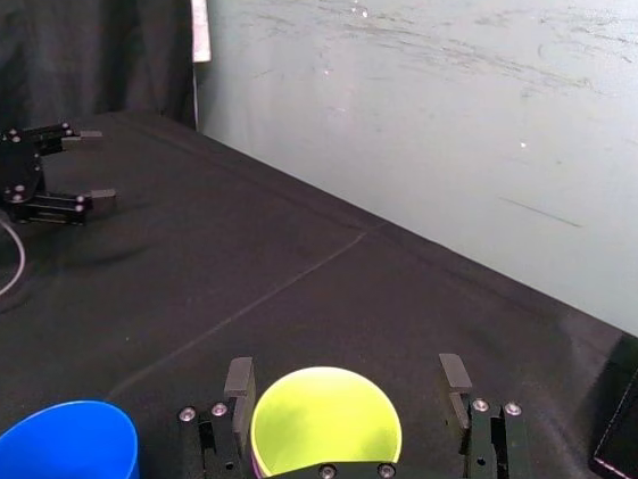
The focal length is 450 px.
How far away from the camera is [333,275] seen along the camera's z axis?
1.423 ft

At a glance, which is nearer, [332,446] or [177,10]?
[332,446]

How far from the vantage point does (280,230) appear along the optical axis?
498mm

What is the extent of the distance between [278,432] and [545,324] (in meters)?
0.28

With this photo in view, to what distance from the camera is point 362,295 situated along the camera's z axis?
16.16 inches

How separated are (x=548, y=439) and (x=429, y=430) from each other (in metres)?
0.08

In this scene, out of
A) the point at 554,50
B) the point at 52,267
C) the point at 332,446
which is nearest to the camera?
the point at 332,446

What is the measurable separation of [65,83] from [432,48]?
63.2cm

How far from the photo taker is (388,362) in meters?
0.34

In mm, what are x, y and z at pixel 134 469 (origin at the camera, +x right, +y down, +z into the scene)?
(-76, 95, 184)

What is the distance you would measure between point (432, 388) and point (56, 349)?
28.3cm

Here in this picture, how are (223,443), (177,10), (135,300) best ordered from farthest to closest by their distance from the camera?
(177,10) > (135,300) > (223,443)

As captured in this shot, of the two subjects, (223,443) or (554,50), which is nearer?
(223,443)

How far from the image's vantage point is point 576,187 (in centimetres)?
61.2

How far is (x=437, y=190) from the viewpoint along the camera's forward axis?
775 millimetres

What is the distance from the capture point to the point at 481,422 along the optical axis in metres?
0.15

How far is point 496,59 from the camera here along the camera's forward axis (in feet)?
2.07

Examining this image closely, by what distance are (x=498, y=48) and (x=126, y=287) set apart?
22.54 inches

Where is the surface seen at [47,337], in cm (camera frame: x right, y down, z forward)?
(-21.3, 7.7, 34.9)

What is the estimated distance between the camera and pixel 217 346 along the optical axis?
1.147ft

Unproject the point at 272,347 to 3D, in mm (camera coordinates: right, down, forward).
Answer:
(-37, 85, 353)

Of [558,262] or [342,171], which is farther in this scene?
[342,171]

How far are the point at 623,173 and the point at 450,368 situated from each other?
0.54 m
